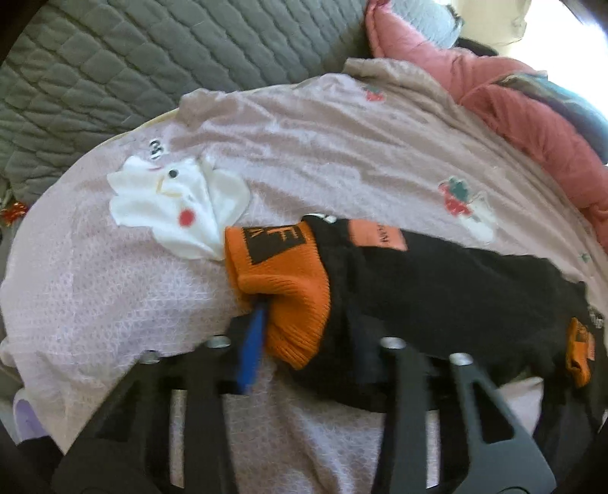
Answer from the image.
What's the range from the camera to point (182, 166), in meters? Approximately 0.165 meters.
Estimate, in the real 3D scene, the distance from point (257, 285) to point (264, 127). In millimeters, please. Around 189 millimeters.
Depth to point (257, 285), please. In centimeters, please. It's roughly 10.8 centimeters from the lens.
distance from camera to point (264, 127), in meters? About 0.228 meters.
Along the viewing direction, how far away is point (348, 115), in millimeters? That's 252 millimeters.
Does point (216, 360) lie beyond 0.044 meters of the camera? yep
